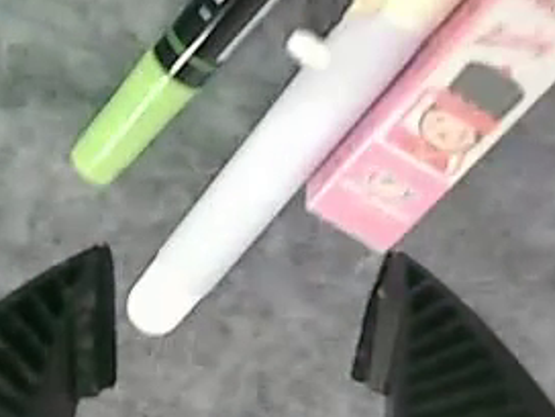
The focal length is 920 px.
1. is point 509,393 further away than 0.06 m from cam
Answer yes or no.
yes
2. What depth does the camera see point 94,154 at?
Along the camera's viewing axis, point 94,154 is 0.151 m out.
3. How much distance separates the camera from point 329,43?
The distance from the camera to point 329,43 is 0.142 m.
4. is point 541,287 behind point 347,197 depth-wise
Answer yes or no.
yes
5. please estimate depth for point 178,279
From where the picture was taken, point 178,279 is about 0.168 m away.
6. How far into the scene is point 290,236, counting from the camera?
The z-distance from the camera to point 290,236 is 0.173 m.
